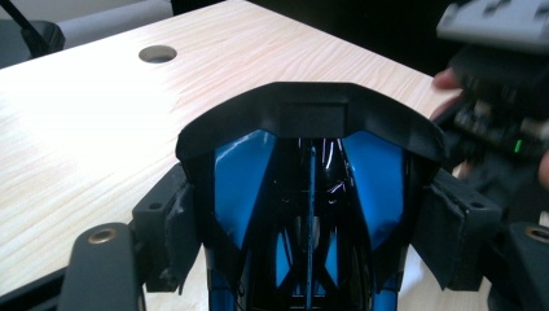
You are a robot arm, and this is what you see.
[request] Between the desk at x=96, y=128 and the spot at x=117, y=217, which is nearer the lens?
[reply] spot at x=117, y=217
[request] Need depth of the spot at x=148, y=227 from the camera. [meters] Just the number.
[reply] 0.068
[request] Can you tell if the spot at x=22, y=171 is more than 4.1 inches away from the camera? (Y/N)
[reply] Y
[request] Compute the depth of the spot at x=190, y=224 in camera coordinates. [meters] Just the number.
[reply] 0.080
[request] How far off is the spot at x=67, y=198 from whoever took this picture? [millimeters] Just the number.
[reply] 224
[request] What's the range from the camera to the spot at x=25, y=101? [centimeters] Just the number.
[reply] 29.3
